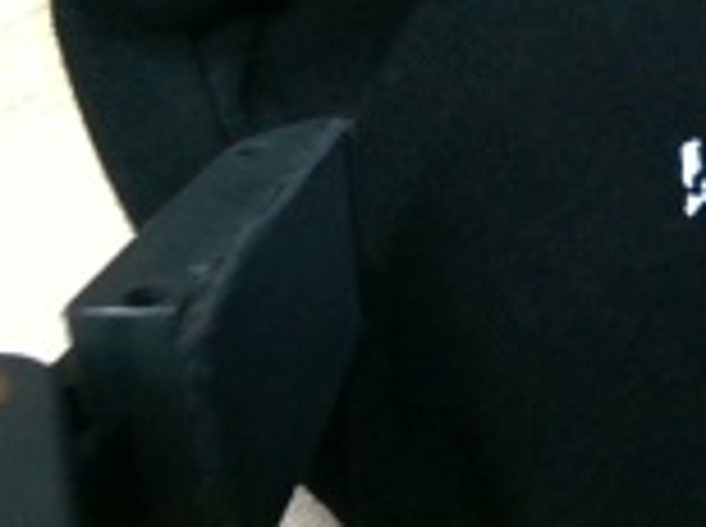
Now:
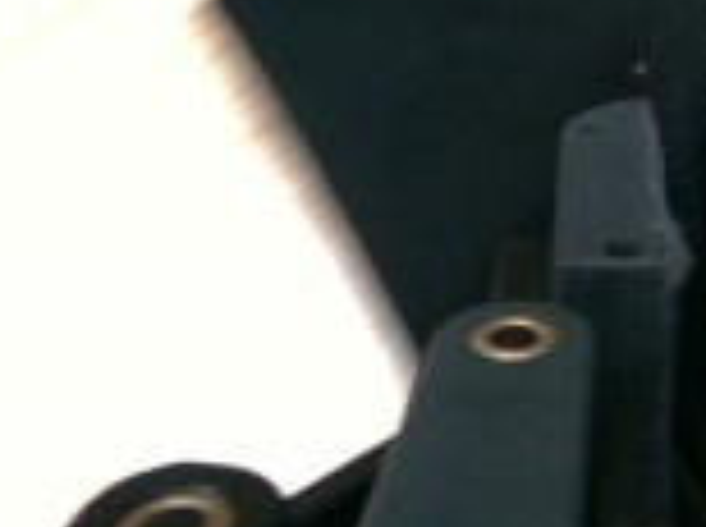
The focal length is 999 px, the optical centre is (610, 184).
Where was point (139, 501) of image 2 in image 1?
on the gripper
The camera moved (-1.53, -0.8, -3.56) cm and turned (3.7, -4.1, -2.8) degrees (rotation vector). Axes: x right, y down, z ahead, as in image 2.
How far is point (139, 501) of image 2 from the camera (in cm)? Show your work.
Same point in image 1: it moves with the camera, so can't triangulate
Depth by eye ≈ 6.0 cm
